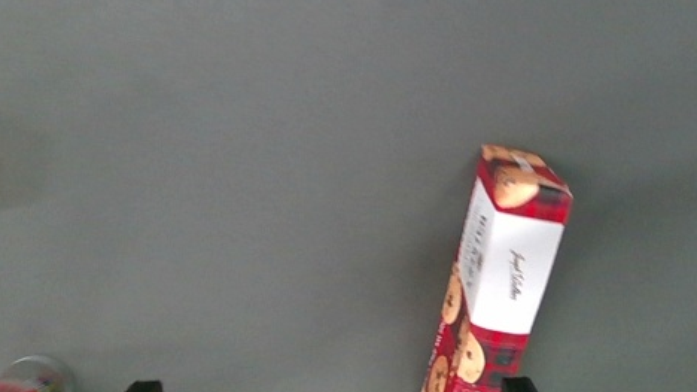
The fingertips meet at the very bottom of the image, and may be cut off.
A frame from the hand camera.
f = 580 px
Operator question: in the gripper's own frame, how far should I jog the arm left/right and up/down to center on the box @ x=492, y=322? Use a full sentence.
To line the gripper up with the box @ x=492, y=322 in its own frame, it should move 88mm right and 57mm down.

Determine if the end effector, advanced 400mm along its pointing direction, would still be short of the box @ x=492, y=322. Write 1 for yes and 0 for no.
0

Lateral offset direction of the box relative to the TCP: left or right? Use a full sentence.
To reach the box, the hand has to go right.

